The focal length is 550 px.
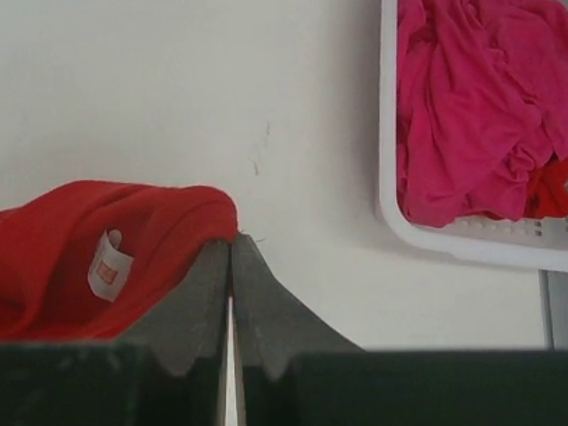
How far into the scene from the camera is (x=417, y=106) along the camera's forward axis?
0.473 metres

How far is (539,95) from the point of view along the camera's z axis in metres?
0.492

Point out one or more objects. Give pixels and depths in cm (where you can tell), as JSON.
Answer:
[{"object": "small white label", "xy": [109, 264]}, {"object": "white lattice basket", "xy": [512, 246], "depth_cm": 44.4}]

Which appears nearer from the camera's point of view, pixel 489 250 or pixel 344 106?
pixel 489 250

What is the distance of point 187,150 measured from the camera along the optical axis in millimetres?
502

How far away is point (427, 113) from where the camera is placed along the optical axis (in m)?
0.473

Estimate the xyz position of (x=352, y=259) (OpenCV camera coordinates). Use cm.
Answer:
(6.3, 4.2, 52.1)

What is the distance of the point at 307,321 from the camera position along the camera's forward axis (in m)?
0.089

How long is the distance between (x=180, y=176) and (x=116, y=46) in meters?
0.143

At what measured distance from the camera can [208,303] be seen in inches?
3.74

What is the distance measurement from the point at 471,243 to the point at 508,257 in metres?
0.033

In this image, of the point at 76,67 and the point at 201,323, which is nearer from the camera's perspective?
the point at 201,323

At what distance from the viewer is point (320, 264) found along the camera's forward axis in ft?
1.678

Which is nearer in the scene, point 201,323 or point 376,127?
point 201,323

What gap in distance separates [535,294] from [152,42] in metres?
0.450

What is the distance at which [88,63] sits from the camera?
0.496 metres

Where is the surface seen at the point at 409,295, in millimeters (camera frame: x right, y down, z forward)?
(116, 76, 527)

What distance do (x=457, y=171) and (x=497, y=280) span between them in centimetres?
14.6
